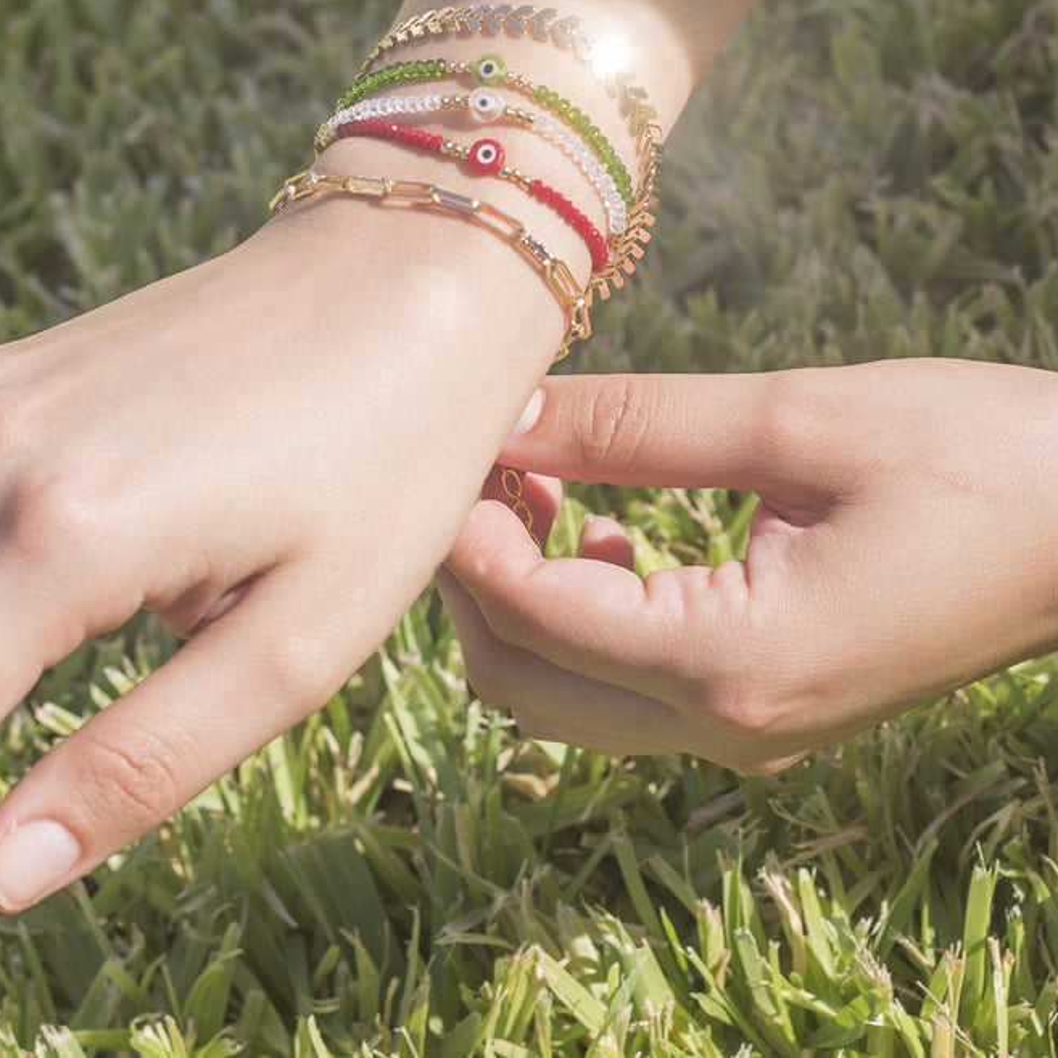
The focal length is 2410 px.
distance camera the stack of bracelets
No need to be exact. 0.44 meters.
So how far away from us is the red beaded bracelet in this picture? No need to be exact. 0.44 meters.
